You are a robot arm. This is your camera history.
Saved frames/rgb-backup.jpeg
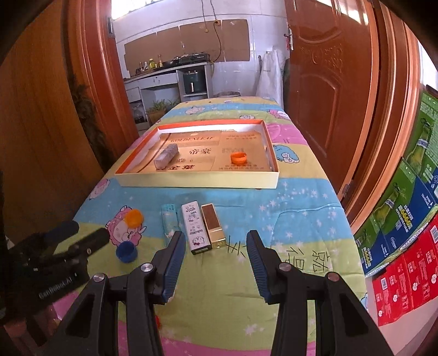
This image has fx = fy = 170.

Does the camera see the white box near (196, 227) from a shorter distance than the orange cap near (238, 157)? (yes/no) Yes.
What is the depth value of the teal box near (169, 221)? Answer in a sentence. It's roughly 22.2 cm from the lens.
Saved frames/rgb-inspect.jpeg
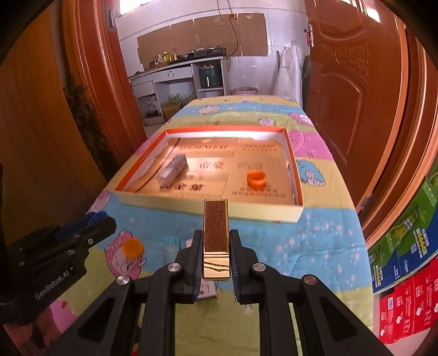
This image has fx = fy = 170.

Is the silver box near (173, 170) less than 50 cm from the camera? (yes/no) Yes.
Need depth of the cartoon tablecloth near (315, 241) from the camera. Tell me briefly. 18.5 cm, roughly.
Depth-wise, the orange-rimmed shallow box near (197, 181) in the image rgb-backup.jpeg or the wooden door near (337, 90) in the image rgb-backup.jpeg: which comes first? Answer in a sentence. It's the orange-rimmed shallow box.
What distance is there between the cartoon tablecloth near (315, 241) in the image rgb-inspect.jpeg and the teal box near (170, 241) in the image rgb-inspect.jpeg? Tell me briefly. Roughly 18.7 cm.
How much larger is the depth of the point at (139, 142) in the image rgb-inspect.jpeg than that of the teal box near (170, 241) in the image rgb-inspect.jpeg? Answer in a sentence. The point at (139, 142) in the image rgb-inspect.jpeg sits 24.8 cm further back.
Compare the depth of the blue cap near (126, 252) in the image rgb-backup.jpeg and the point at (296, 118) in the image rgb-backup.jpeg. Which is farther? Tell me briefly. The point at (296, 118) in the image rgb-backup.jpeg, by depth.
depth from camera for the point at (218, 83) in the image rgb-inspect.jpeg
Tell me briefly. Roughly 162.0 cm from the viewpoint.
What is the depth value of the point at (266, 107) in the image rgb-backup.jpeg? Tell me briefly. Somewhere near 58.6 cm.
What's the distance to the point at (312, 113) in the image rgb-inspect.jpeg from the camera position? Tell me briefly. 94.6 cm.
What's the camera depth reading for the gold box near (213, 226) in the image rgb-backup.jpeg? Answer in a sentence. It's about 20.4 cm away.
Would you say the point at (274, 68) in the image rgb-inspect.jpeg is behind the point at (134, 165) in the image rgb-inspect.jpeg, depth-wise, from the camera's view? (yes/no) Yes.
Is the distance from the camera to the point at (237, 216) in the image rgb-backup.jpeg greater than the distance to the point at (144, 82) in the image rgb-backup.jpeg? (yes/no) No.
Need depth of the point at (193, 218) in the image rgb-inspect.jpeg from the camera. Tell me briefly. 23.7 cm, roughly.
